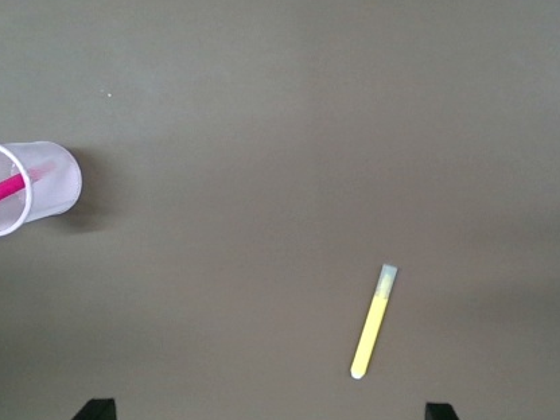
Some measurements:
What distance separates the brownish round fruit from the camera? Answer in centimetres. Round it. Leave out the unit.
not in the image
Where in the image do you see the cup, and how far from the camera (in centimetres)?
[53, 179], 53cm
Any yellow pen in view? Return a boolean.
true
